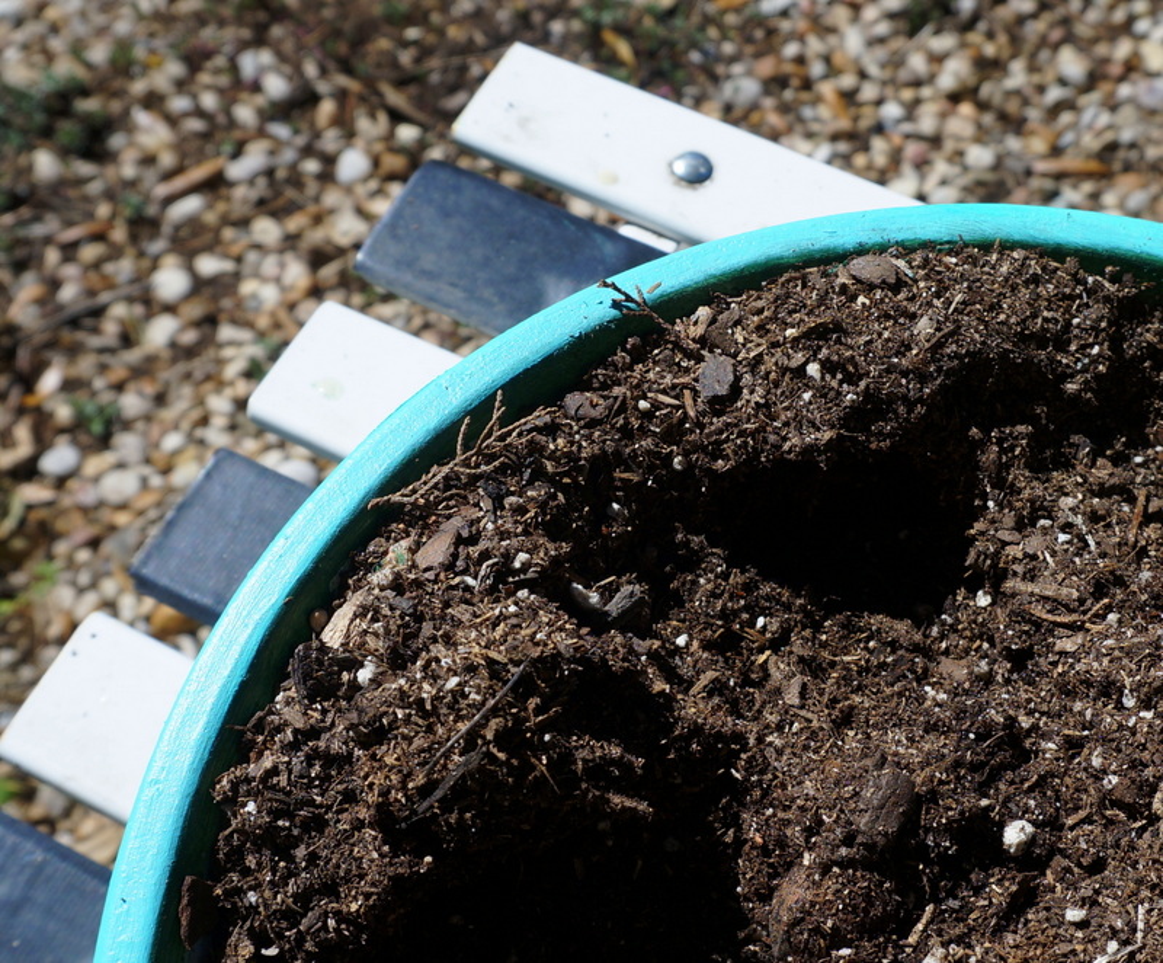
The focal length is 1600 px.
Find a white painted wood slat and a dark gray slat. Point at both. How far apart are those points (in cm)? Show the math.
White painted wood slat: pixel (644, 149), depth ≈ 55.3 cm
Dark gray slat: pixel (489, 249), depth ≈ 54.8 cm
Offset in the image plane ≈ 6.4 cm
Depth offset = 55.3 − 54.8 = 0.5 cm
Total distance = √(offset in the image plane² + depth offset²) = √(6.4² + 0.5²) = 6.4 cm
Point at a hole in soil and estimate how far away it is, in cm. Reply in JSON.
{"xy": [852, 531], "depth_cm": 46.8}
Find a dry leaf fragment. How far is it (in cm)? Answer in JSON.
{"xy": [1070, 166], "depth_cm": 74.8}
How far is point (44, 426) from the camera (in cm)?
73.9
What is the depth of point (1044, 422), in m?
0.45
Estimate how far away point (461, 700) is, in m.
0.41
